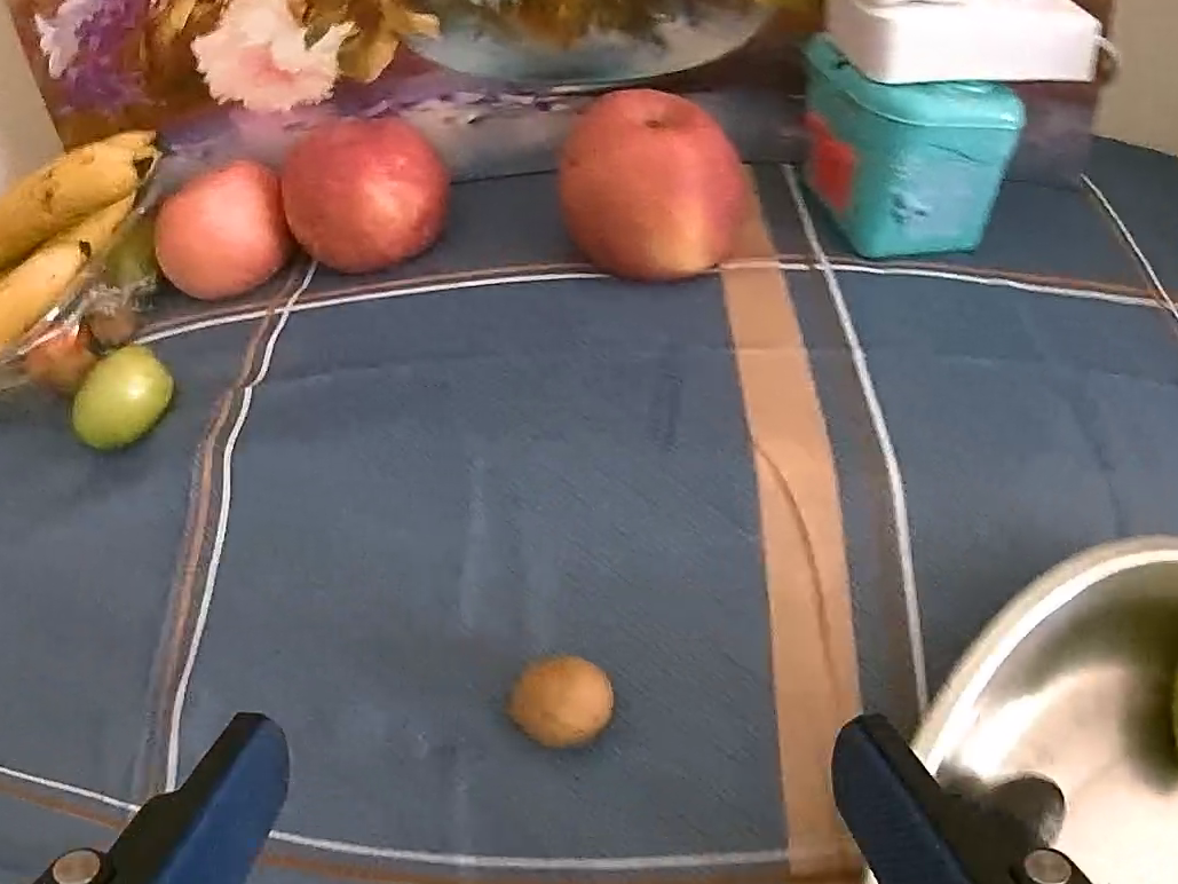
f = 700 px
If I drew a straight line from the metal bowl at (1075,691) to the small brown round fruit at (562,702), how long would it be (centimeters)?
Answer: Around 15.8 cm.
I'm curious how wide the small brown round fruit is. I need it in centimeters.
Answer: Close to 2.7 cm.
